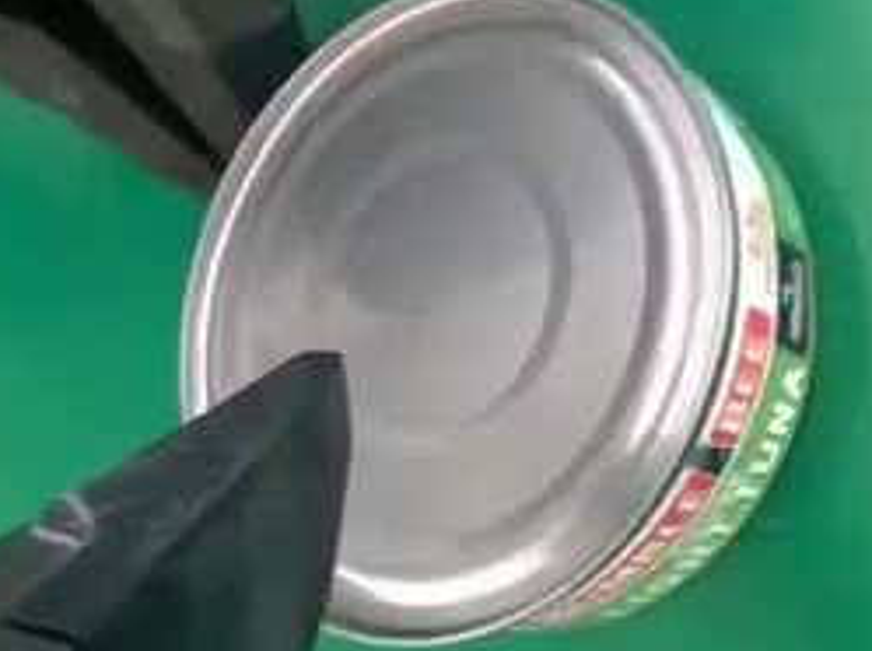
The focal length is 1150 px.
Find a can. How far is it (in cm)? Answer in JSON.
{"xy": [495, 306], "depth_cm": 13.7}
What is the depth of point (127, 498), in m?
0.074
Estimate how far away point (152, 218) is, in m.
0.228
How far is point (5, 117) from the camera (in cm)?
26.8
